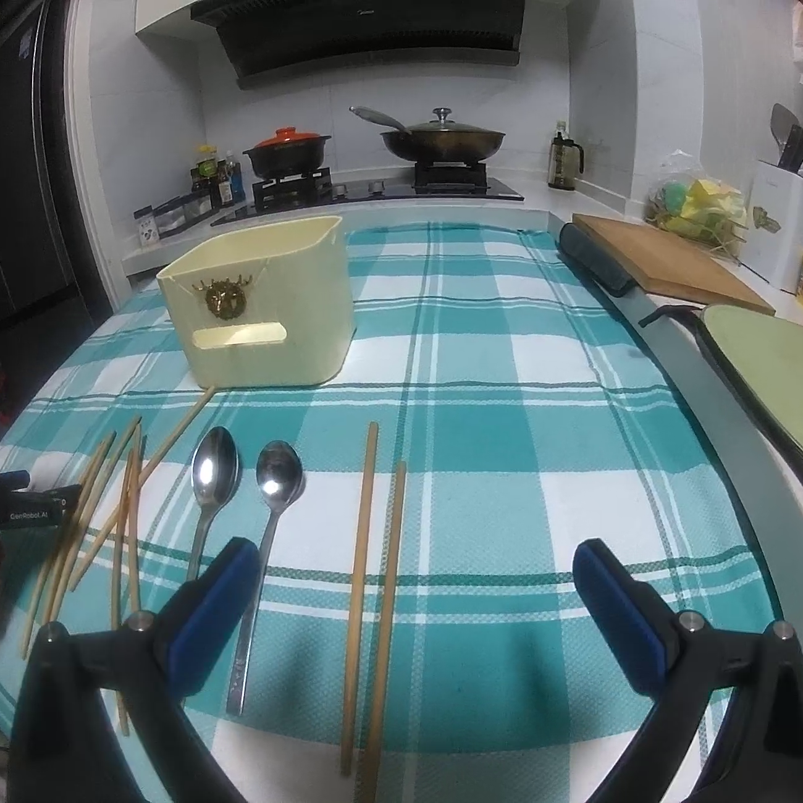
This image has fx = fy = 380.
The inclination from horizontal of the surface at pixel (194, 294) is 90°.
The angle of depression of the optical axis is 40°.
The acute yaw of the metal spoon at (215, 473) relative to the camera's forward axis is 15°.
